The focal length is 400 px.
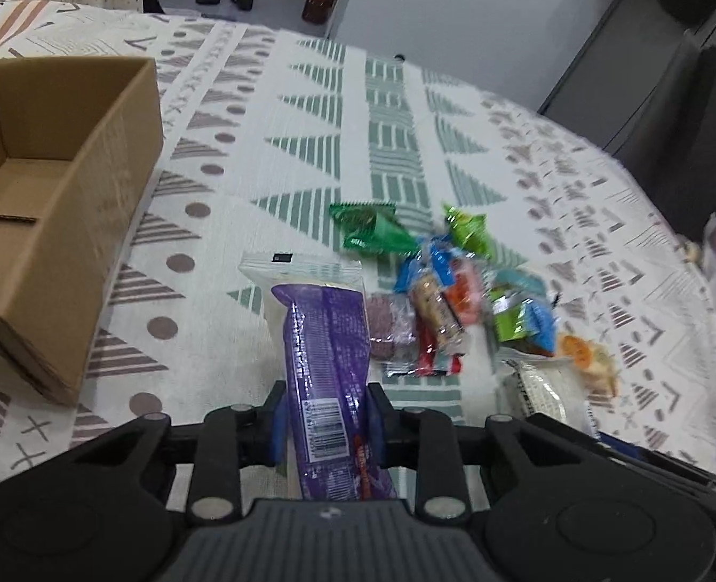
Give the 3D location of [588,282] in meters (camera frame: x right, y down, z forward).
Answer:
(0.253, -0.009, 0.381)

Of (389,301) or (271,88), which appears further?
(271,88)

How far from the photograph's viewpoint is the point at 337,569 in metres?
0.046

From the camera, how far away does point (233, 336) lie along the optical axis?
0.223 m

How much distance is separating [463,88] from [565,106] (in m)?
1.156

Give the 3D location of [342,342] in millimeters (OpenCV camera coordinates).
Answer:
(-6, 19, 148)

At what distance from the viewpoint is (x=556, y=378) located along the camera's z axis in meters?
0.190

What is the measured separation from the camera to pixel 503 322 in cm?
27.0

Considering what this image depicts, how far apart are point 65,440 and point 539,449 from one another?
21.0 cm

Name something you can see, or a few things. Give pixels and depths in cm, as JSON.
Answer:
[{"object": "patterned tablecloth", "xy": [237, 197], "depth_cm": 28.1}]

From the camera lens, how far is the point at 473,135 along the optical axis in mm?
458

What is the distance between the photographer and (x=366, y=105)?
16.65 inches

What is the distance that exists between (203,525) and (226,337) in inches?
6.89

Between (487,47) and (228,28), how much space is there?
1.238 m

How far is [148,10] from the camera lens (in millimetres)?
1062

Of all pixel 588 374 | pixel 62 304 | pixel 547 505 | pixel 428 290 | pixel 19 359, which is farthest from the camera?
pixel 588 374

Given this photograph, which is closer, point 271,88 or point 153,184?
point 153,184

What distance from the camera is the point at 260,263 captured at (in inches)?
6.31
